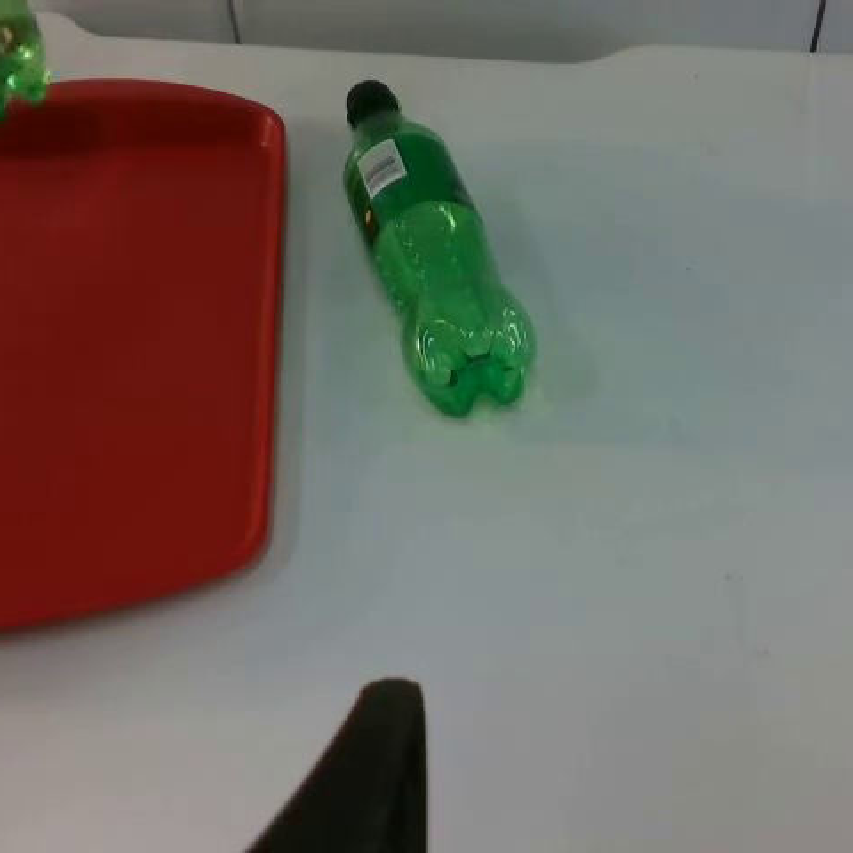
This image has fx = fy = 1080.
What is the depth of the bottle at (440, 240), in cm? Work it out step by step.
Physical size ≈ 5.6 cm
Endpoints: (375, 264), (482, 226)
Apparent size = √((482 - 375)² + (264 - 226)²) = 114 px
Depth = focal length · physical size / apparent size = 1080 · 5.6 / 114 = 53.1 cm
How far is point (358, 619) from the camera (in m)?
0.447
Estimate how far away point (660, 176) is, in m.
0.634
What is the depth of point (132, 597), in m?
0.440
